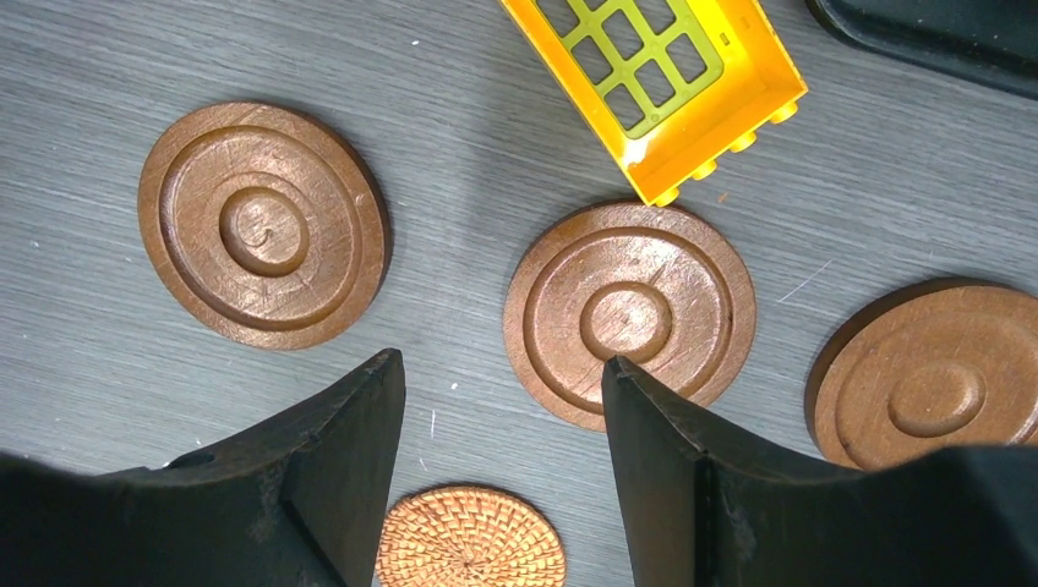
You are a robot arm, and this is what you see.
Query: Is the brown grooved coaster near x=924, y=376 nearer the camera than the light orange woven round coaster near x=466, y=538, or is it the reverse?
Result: The brown grooved coaster sits closer.
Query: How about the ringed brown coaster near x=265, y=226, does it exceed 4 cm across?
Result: yes
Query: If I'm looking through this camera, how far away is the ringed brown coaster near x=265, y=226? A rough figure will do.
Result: Approximately 23 cm.
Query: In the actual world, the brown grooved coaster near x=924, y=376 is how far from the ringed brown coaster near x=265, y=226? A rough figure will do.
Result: Around 30 cm.
